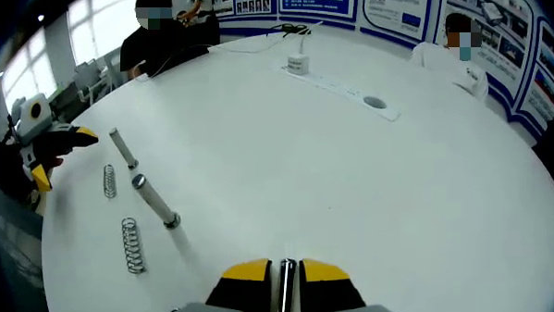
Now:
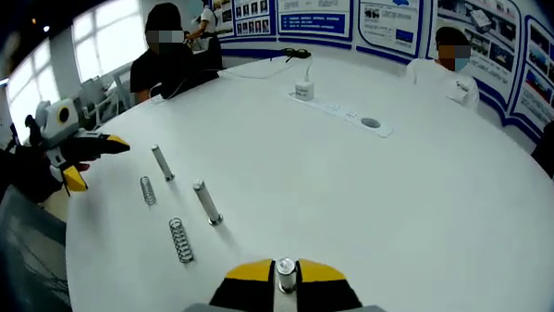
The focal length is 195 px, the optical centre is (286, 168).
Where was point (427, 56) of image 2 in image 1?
[435, 42]
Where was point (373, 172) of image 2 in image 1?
[377, 164]
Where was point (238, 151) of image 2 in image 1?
[211, 132]
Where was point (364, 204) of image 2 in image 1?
[364, 207]
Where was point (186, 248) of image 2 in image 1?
[137, 256]
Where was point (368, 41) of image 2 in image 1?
[373, 23]
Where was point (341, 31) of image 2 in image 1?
[345, 11]
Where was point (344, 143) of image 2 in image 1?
[342, 125]
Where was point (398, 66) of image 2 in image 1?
[403, 49]
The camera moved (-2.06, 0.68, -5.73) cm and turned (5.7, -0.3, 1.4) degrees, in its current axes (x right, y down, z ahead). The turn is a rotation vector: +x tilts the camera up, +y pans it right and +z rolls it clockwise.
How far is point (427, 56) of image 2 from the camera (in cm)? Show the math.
In image 1: (435, 42)
Lens distortion: too large to triangulate
Depth by eye: about 123.6 cm
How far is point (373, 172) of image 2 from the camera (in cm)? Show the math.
In image 1: (377, 164)
Lens distortion: too large to triangulate
Depth by eye: about 25.0 cm
